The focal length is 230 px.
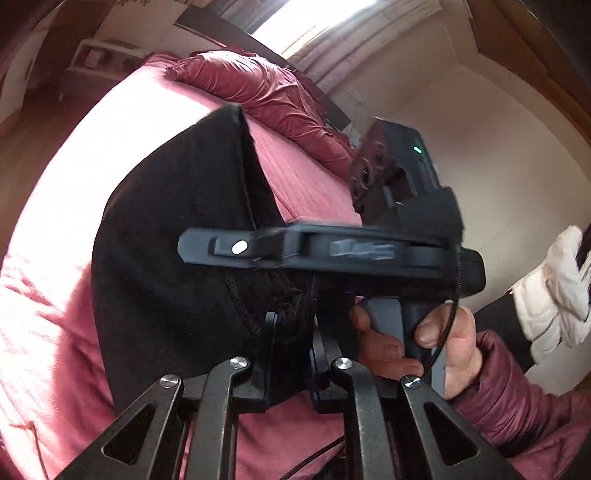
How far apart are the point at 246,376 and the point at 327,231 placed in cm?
6.3

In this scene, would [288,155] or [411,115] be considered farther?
[411,115]

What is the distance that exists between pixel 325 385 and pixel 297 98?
4.655 ft

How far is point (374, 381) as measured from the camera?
6.4cm

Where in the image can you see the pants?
(166, 258)

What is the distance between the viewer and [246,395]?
0.217ft

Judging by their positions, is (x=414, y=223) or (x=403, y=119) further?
(x=403, y=119)

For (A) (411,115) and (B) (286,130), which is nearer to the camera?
(B) (286,130)

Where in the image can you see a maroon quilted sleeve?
[517, 399]

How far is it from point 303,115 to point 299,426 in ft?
4.347

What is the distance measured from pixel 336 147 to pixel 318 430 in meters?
1.442

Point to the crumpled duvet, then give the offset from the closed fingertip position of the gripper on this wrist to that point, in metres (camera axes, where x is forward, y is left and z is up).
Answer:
(265, 85), offset (0.753, 0.120, 0.883)

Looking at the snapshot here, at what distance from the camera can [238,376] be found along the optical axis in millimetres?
71

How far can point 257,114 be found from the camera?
945 mm

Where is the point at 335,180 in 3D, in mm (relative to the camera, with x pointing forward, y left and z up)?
(1306, -273, 469)

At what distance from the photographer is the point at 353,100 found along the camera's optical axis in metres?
1.875

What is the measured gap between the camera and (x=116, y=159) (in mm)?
276

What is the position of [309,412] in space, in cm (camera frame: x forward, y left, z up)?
(26.4, -2.7, -21.6)

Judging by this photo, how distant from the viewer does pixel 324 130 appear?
1.355m

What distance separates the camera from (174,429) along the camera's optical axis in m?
0.049

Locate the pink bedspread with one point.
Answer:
[54,333]
